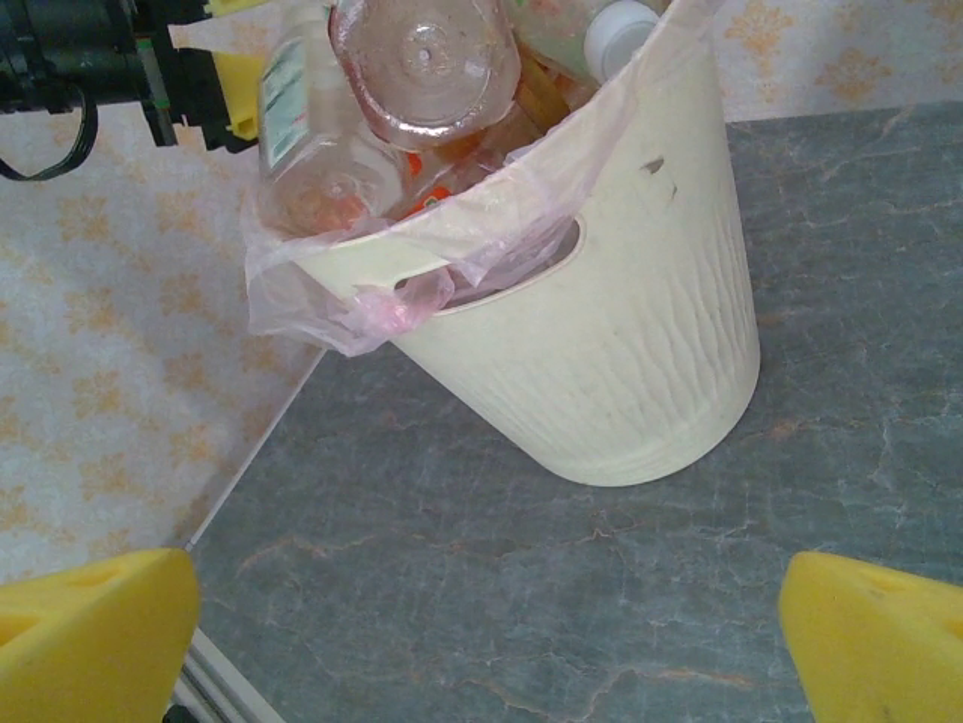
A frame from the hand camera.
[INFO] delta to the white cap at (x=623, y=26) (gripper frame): Right by 0.05 m, up by 0.09 m, forward by 0.20 m
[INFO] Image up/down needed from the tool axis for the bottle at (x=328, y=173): Up
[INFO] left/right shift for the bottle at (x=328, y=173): Left by 0.07 m
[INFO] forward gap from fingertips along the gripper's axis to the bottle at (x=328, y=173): 0.20 m
